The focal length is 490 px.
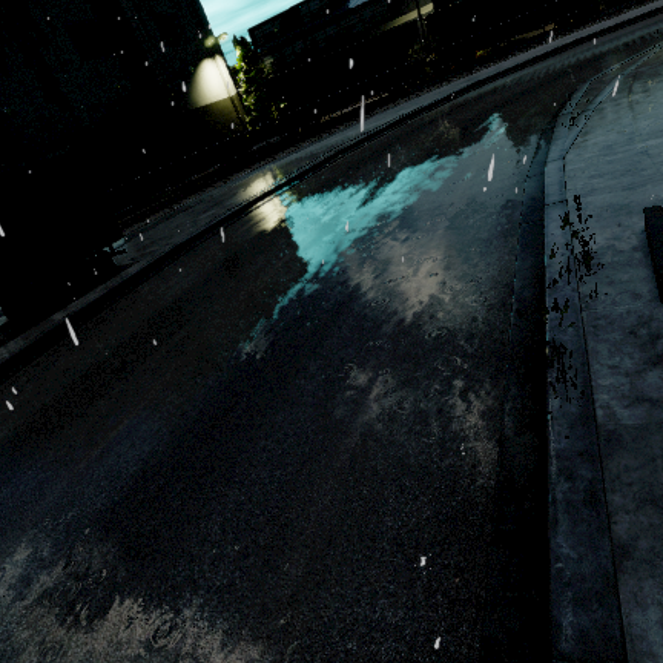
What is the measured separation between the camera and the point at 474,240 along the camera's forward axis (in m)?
8.28

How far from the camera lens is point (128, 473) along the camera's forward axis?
5.75 metres

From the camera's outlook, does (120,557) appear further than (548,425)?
Yes

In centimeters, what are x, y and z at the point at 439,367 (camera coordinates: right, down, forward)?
(120, 41, 537)

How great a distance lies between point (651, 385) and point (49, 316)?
47.0ft

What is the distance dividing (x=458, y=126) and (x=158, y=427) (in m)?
16.7

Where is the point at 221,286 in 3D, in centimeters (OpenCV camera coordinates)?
(-248, -100, 1132)

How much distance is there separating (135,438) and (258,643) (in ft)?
12.7

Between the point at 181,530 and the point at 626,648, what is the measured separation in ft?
12.0

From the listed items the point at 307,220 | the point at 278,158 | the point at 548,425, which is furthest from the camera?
the point at 278,158

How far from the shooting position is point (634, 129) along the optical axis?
9.58 m

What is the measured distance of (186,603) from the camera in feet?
12.3

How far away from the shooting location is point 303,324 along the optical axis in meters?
7.75

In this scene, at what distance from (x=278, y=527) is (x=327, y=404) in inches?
66.3

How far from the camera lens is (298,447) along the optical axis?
197 inches

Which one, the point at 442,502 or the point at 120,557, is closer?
the point at 442,502

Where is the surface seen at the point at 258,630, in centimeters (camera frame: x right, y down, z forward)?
(-51, 210, 333)

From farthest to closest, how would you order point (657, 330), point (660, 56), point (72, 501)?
point (660, 56) > point (72, 501) > point (657, 330)

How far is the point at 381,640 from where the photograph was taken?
296 centimetres

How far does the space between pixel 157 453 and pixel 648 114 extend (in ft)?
36.9

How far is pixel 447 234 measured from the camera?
9026 millimetres

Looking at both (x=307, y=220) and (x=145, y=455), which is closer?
(x=145, y=455)

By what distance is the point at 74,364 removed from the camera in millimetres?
10131
